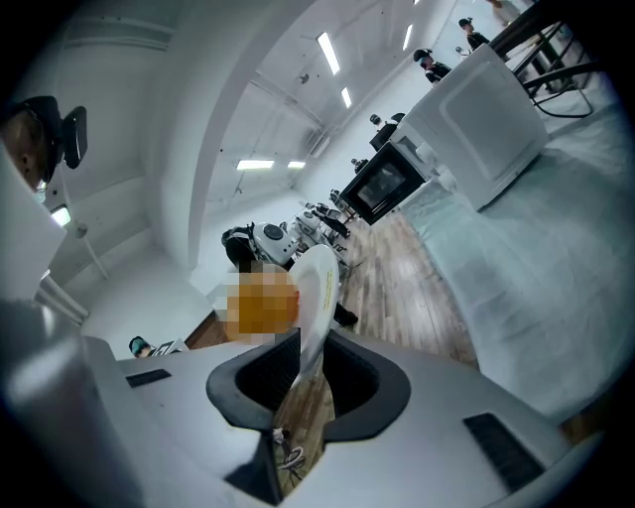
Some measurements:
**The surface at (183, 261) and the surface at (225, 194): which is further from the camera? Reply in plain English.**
The surface at (225, 194), it's more distant.

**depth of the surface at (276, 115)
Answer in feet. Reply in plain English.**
The camera is 8.7 feet from the surface at (276, 115).

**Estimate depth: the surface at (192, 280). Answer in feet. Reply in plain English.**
Maybe 6.9 feet.

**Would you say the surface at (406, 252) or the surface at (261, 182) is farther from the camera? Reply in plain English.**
The surface at (261, 182) sits farther back.

